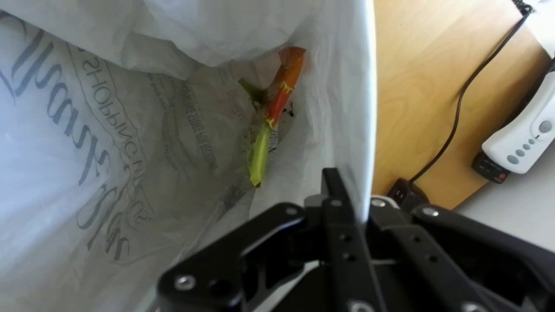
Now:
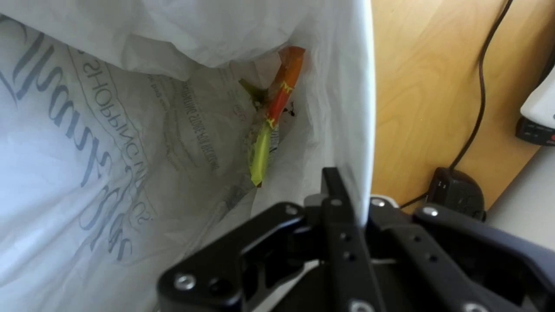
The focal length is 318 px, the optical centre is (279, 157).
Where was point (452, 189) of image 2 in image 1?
[407, 199]
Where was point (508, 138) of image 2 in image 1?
[464, 167]
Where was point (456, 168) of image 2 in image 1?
[415, 182]
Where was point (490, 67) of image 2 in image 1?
[468, 100]
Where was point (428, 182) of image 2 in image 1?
[387, 189]
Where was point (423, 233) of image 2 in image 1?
on the gripper
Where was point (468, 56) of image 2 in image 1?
[453, 86]
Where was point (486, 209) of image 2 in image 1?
hidden
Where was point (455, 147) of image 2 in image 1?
[419, 164]
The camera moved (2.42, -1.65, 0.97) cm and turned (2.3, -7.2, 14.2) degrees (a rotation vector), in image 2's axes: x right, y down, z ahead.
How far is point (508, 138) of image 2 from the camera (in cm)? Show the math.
Match in image 1: (464, 167)
Lens distortion: small
With the camera's turn undone = (464, 167) rotated by (-2.3, 7.2, -14.2) degrees = (519, 126)
Shift in y = 126 − 138 = -12 px
Pixels from centre = 126 − 157 = -31 px
Depth = (focal length × move down − pixels from centre × move ahead) ÷ shift = (318 × (-1.65) − (-31) × 0.97) ÷ (-12) = (-524.7 − (-30.07)) ÷ (-12) = -494.63 ÷ (-12) = 41.2 cm
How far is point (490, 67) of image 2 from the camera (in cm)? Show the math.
Match in image 1: (468, 100)
Lens distortion: small
With the camera's turn undone = (468, 100) rotated by (-2.3, 7.2, -14.2) degrees = (504, 56)
Shift in x = 504 − 490 = 14 px
Pixels from centre = 504 − 279 = 225 px
Depth = (focal length × move right − pixels from centre × move ahead) ÷ shift = (318 × 2.42 − 225 × 0.97) ÷ 14 = (769.56 − 218.25) ÷ 14 = 551.31 ÷ 14 = 39.4 cm
